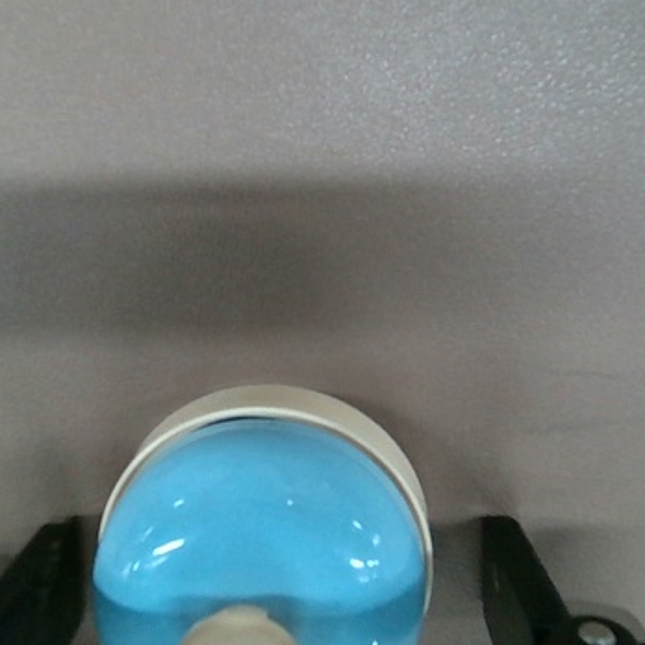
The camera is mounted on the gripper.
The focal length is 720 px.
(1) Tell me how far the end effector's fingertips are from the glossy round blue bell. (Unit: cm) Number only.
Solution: 5.7
